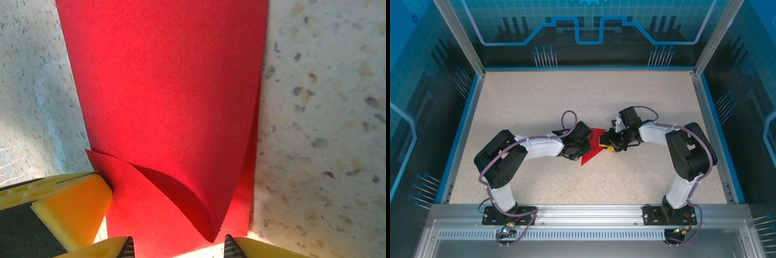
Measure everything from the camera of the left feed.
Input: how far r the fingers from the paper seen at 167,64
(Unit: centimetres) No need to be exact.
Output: Approx. 6 cm.
